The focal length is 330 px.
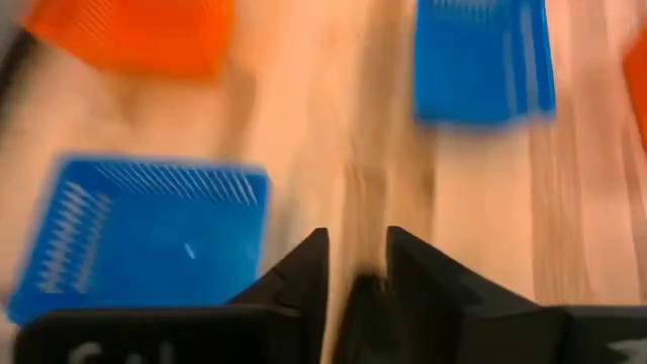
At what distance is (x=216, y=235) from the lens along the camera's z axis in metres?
0.272

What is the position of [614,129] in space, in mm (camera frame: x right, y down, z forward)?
(282, -55, 318)

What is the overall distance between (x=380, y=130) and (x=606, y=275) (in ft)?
0.759

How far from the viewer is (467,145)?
0.307m

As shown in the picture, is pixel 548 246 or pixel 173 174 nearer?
pixel 173 174

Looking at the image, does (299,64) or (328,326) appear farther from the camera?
(299,64)

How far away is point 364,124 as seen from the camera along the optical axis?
30.9 cm

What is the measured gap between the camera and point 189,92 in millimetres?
311

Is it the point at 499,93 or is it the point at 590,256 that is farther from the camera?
the point at 499,93

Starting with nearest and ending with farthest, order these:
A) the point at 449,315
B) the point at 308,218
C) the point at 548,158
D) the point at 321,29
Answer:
the point at 449,315
the point at 308,218
the point at 548,158
the point at 321,29

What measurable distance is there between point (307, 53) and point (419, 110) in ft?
0.412

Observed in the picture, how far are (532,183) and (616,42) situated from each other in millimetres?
198

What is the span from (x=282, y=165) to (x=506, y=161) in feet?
0.683

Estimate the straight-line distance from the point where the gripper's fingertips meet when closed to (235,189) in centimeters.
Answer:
17.5

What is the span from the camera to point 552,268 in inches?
10.98

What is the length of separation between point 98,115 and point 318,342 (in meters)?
0.320

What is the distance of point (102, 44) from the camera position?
27.9cm

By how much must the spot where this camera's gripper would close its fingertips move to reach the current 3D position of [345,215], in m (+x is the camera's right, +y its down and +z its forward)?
(0.006, 0.007, 0.175)

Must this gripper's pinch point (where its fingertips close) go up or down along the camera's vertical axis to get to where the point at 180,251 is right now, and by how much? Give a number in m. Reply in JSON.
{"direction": "down", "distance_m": 0.035}

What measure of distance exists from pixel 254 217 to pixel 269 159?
0.055 metres

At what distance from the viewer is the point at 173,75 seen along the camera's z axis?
0.313 m

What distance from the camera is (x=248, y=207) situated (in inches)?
10.98

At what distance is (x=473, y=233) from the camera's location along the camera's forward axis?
285mm

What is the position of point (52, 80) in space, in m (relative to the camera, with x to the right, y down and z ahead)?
(-0.261, -0.100, 0.308)

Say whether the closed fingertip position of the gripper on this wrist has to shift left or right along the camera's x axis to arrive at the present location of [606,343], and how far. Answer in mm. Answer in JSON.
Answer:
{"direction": "right", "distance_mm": 21}

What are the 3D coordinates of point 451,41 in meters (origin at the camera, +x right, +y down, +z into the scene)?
(0.128, -0.148, 0.335)

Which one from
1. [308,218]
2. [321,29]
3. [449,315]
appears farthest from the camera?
[321,29]
